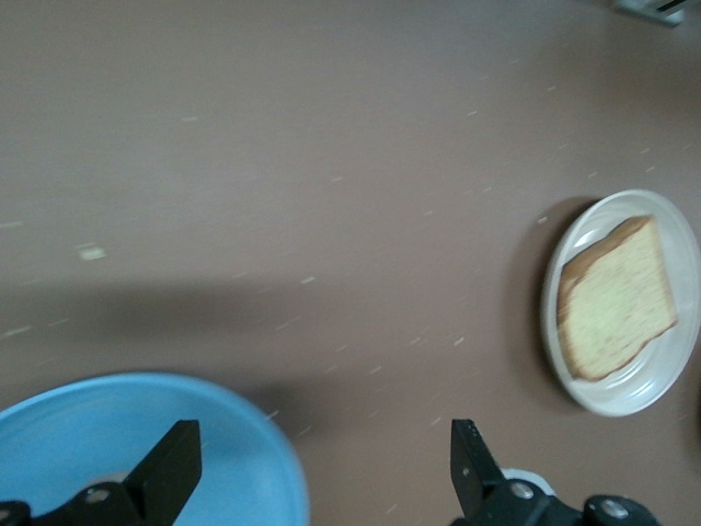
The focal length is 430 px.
Question: Camera-frame coordinates of the bread slice (x right, y up, z backward), in m?
Answer: [0.236, -0.025, -0.381]

